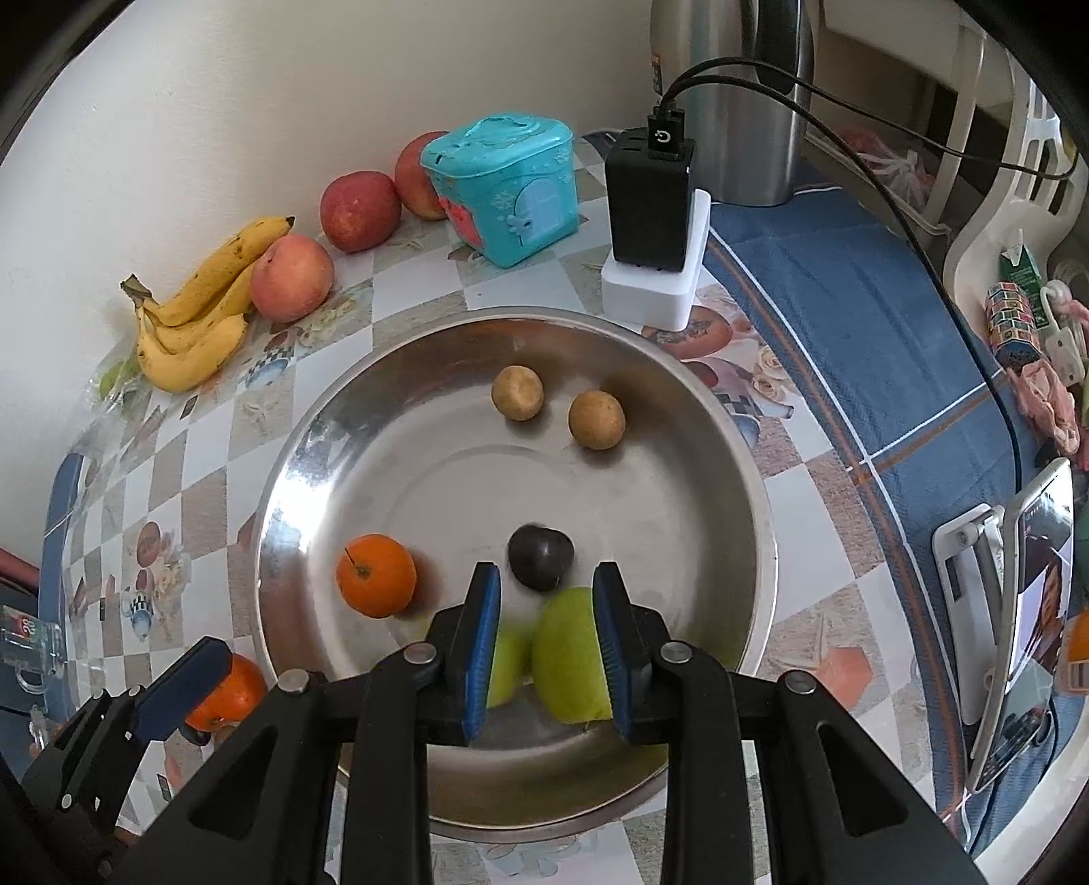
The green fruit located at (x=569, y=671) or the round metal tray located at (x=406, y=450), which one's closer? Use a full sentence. When the round metal tray located at (x=406, y=450) and the green fruit located at (x=569, y=671) are compared by distance to the camera, the closer is the green fruit.
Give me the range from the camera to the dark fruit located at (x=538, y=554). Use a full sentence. From where the picture was taken, the dark fruit located at (x=538, y=554) is about 0.165 m away.
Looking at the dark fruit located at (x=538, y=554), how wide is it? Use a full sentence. The real-world width of the dark fruit located at (x=538, y=554) is close to 0.027 m.
